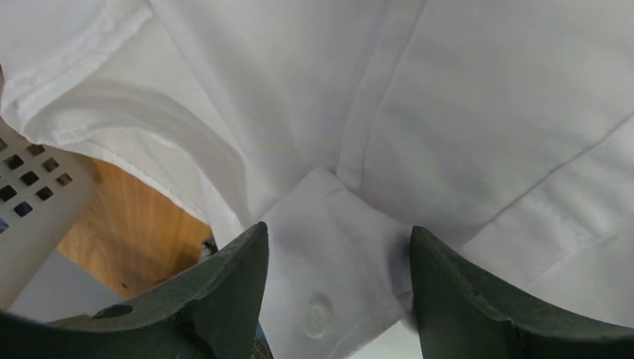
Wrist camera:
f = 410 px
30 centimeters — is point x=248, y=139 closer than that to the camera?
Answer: Yes
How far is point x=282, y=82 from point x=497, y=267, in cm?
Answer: 10.2 centimeters
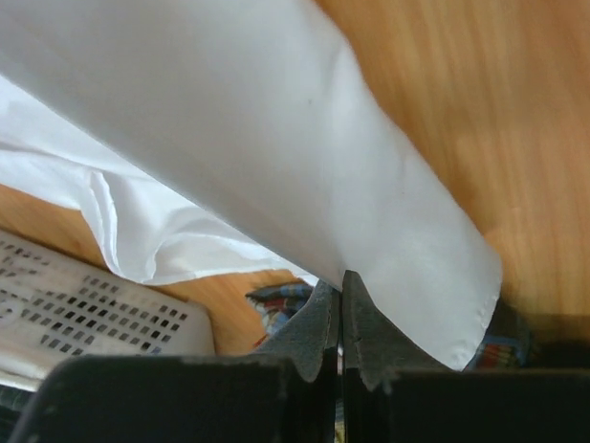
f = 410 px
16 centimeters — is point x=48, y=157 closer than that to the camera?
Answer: No
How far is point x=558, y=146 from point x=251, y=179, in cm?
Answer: 13.2 centimeters
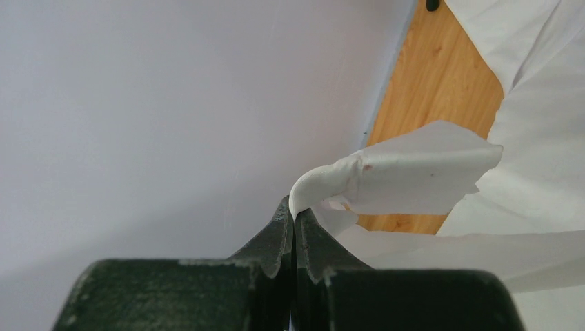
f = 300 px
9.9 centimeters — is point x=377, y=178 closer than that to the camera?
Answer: No
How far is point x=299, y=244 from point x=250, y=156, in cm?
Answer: 48.2 centimeters
